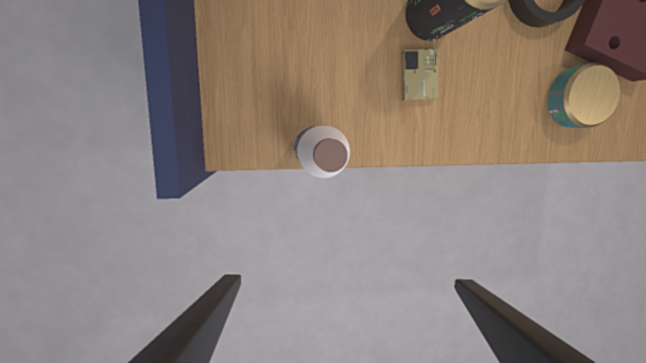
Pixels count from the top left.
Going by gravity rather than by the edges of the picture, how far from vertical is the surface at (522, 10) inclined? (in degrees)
1
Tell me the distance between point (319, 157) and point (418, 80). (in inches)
8.3
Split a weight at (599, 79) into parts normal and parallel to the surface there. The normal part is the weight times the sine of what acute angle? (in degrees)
90
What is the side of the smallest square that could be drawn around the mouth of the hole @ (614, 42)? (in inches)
0.7
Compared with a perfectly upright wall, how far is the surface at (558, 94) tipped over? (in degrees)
0
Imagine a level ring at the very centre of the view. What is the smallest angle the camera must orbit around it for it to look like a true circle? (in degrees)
13
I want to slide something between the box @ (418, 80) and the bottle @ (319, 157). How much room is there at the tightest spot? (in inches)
4.2
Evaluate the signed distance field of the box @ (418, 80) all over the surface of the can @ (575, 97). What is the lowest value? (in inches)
6.6
